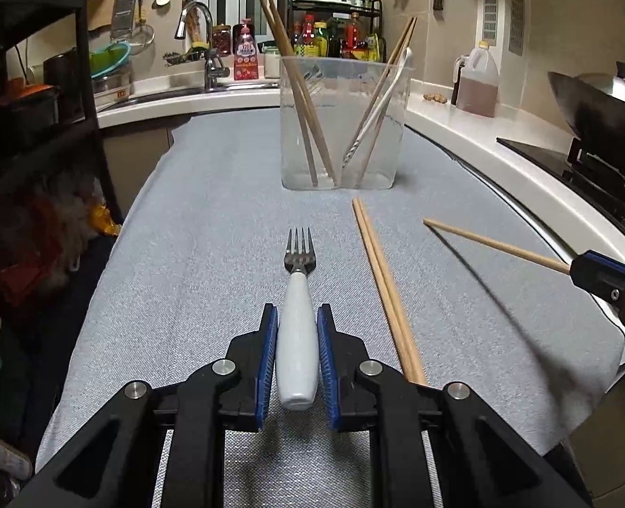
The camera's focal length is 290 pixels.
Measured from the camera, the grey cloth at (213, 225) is 27.1 centimeters away.
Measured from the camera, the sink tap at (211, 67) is 91.4 centimeters away.
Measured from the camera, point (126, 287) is 19.6 centimeters away.
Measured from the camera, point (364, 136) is 31.2 centimeters away.
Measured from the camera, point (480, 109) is 71.9 centimeters away.
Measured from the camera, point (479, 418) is 5.8 centimeters away.
